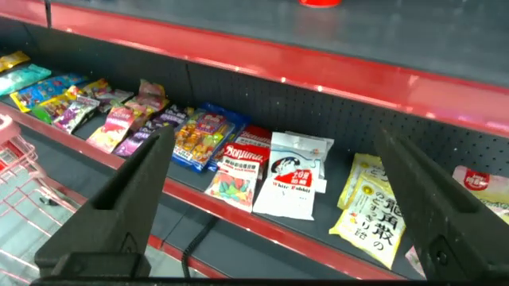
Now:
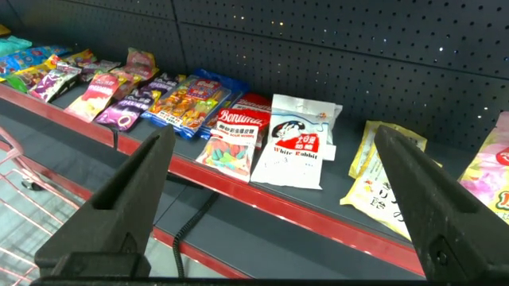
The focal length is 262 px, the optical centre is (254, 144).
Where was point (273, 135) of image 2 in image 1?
[273, 170]
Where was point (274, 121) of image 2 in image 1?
[273, 157]
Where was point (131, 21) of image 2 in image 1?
[144, 58]
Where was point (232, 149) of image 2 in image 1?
[236, 183]
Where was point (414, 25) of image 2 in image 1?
hidden
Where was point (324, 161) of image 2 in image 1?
[316, 194]
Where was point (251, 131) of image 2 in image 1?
[253, 167]
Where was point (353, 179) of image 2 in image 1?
[341, 210]
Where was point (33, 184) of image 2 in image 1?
[50, 200]
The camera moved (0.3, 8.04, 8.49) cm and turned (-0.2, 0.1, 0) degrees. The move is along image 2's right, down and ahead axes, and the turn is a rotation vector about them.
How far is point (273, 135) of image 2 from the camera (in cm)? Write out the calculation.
In image 1: (273, 170)
Lens distortion: small
Without the rotation = (273, 170) rotated by (0.2, -0.1, 0) degrees = (273, 169)
Parallax in y = 169 − 135 = 34 px
Pixels from centre = 169 − 144 = 25 px
Depth = (focal length × move down − pixels from centre × move ahead) / parallax = (262 × 8.04 − 25 × 8.49) / 34 = (2106.48 − 212.25) / 34 = 1894.23 / 34 = 55.7 cm
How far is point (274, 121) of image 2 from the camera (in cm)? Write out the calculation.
In image 1: (273, 157)
Lens distortion: small
Without the rotation = (273, 157) rotated by (0.2, -0.1, 0) degrees = (273, 156)
Parallax in y = 156 − 121 = 35 px
Pixels from centre = 156 − 144 = 12 px
Depth = (focal length × move down − pixels from centre × move ahead) / parallax = (262 × 8.04 − 12 × 8.49) / 35 = (2106.48 − 101.88) / 35 = 2004.6 / 35 = 57.3 cm
